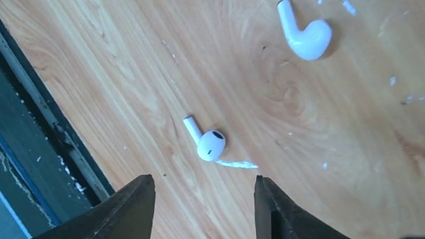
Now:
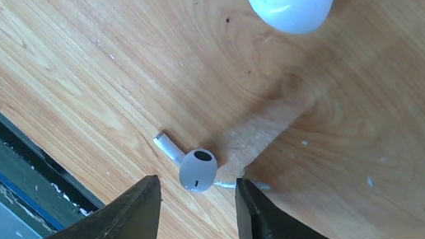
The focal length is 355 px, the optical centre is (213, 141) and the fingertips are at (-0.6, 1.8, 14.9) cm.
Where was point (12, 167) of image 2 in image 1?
[23, 136]
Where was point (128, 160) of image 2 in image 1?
[150, 137]
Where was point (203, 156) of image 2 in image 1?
[218, 135]
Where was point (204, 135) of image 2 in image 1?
[221, 121]
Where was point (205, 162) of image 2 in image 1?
[219, 139]
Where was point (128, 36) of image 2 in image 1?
[192, 44]
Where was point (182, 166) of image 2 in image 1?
[201, 139]
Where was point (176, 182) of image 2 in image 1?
[185, 158]
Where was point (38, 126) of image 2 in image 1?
[76, 99]
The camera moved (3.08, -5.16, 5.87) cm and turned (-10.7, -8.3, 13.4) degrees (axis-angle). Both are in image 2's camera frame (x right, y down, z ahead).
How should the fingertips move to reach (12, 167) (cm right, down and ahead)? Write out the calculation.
In image 1: (23, 136)
Lens distortion: small
Corrected for the turn = (23, 136) rotated by (10.7, 8.3, -13.4) degrees = (79, 108)
Parallax in x = 79 - 12 = 67 px
Pixels from centre = 79 - 213 = -134 px
Depth = (focal length × move right - pixels from centre × move ahead) / parallax = (355 × 3.08 - (-134) × 5.87) / 67 = (1093.4 - (-786.58)) / 67 = 1879.98 / 67 = 28.1 cm
Right of the camera ≈ -16.1 cm
Down from the camera ≈ 2.1 cm
From the fingertips = (right, down, depth) - fingertips = (-16.1, 2.1, 28.1) - (-0.6, 1.8, 14.9) = (-15.5, 0.3, 13.2) cm
Between the fingers? no
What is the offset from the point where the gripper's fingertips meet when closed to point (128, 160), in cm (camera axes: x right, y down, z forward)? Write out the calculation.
In image 1: (150, 137)
Lens distortion: small
Corrected for the turn = (150, 137) rotated by (10.7, 8.3, -13.4) degrees = (194, 80)
Parallax in y = 80 - 160 = -80 px
Pixels from centre = 80 - 141 = -61 px
Depth = (focal length × move down - pixels from centre × move ahead) / parallax = (355 × (-5.16) - (-61) × 5.87) / (-80) = (-1831.8 - (-358.07)) / (-80) = -1473.73 / (-80) = 18.4 cm
Right of the camera = (x - centre x) × depth / focal length = (128 - 213) × 18.4 / 355 = -4.4 cm
Down from the camera = (y - centre y) × depth / focal length = (160 - 141) × 18.4 / 355 = 1.0 cm
From the fingertips = (right, down, depth) - fingertips = (-4.4, 1.0, 18.4) - (-0.6, 1.8, 14.9) = (-3.8, -0.8, 3.5) cm
Between the fingers? no
